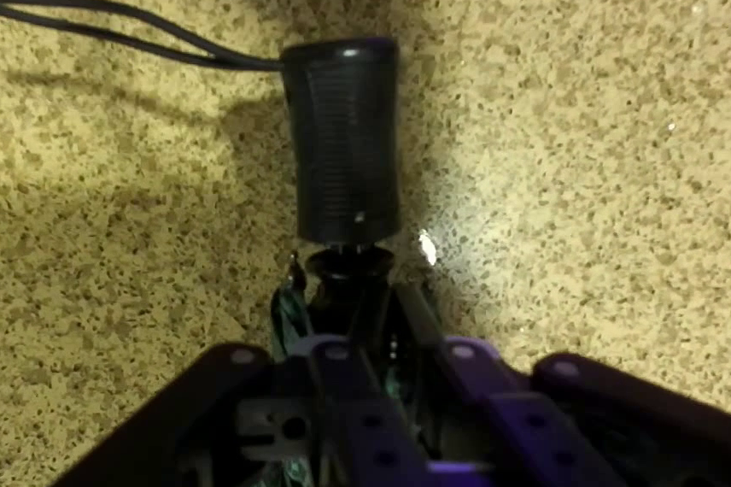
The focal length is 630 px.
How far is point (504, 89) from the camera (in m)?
0.276
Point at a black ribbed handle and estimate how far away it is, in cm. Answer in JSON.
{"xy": [336, 73], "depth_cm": 15.2}
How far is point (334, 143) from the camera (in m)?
0.159
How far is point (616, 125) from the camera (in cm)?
27.7
